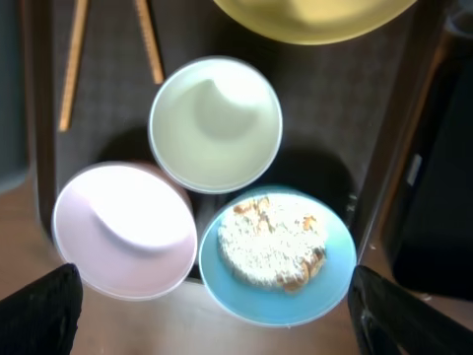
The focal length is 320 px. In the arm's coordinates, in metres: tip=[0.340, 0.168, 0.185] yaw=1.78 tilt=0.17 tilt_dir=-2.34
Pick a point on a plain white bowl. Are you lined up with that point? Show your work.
Plain white bowl: pixel (215, 122)
Spot straight below the gripper: (228, 184)
Offset right in the picture ≈ -0.016 m
Offset up in the picture ≈ 0.028 m
Picture right, in the arm's axes = (cos(yaw), sin(yaw)) = (cos(1.78), sin(1.78)) = (-0.208, 0.978)
Picture up, in the arm's axes = (-sin(yaw), cos(yaw)) = (-0.978, -0.208)
Move = offset right · picture right + offset up · picture up = -0.016 · (-0.208, 0.978) + 0.028 · (-0.978, -0.208) = (-0.024, -0.021) m
Target = tip + move = (0.340, 0.168) + (-0.024, -0.021) = (0.316, 0.147) m
Length of the move = √((-0.024)² + (-0.021)²) = 0.032 m
Lined up (within 0.02 m)? 0.032 ≥ 0.02, so no
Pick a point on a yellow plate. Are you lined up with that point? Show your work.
Yellow plate: pixel (294, 21)
Spot straight below the gripper: (228, 184)
Offset right in the picture ≈ 0.041 m
Offset up in the picture ≈ 0.104 m
Picture right, in the arm's axes = (cos(yaw), sin(yaw)) = (cos(1.78), sin(1.78)) = (-0.208, 0.978)
Picture up, in the arm's axes = (-sin(yaw), cos(yaw)) = (-0.978, -0.208)
Move = offset right · picture right + offset up · picture up = 0.041 · (-0.208, 0.978) + 0.104 · (-0.978, -0.208) = (-0.110, 0.018) m
Target = tip + move = (0.340, 0.168) + (-0.110, 0.018) = (0.230, 0.186) m
Length of the move = √((-0.110)² + 0.018²) = 0.111 m
Lined up (within 0.02 m)? 0.111 ≥ 0.02, so no
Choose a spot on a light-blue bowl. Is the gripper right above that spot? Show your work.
Light-blue bowl: pixel (269, 309)
Spot straight below the gripper: (228, 184)
Offset right in the picture ≈ 0.036 m
Offset up in the picture ≈ -0.129 m
Picture right, in the arm's axes = (cos(yaw), sin(yaw)) = (cos(1.78), sin(1.78)) = (-0.208, 0.978)
Picture up, in the arm's axes = (-sin(yaw), cos(yaw)) = (-0.978, -0.208)
Move = offset right · picture right + offset up · picture up = 0.036 · (-0.208, 0.978) + (-0.129) · (-0.978, -0.208) = (0.119, 0.062) m
Target = tip + move = (0.340, 0.168) + (0.119, 0.062) = (0.459, 0.230) m
Length of the move = √(0.119² + 0.062²) = 0.134 m
Lined up (within 0.02 m)? 0.134 ≥ 0.02, so no
